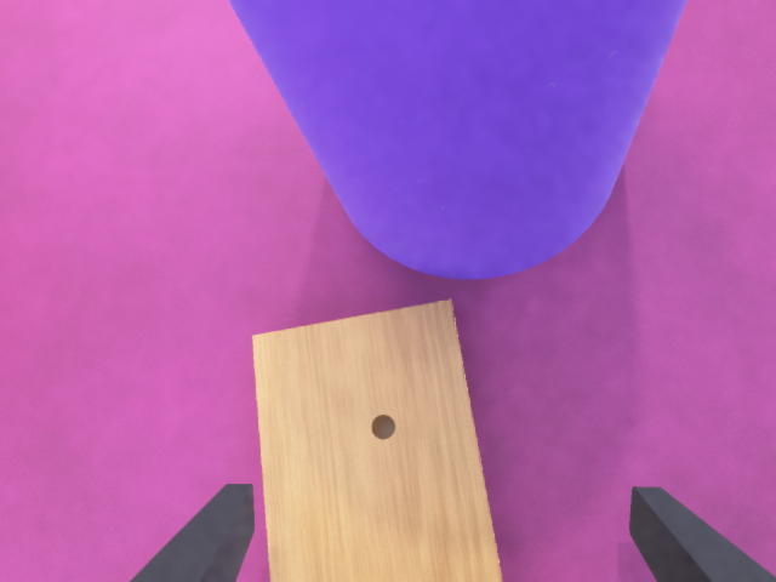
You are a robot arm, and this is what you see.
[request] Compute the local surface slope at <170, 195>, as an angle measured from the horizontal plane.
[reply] ~0 degrees
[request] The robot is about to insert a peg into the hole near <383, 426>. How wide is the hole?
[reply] ~0.7 cm
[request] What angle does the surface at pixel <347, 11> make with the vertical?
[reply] ~0 degrees
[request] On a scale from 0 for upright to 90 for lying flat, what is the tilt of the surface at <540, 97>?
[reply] ~1 degree
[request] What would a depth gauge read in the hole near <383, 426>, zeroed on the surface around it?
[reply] ~0.8 cm
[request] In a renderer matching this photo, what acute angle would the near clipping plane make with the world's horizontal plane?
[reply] ~20 degrees
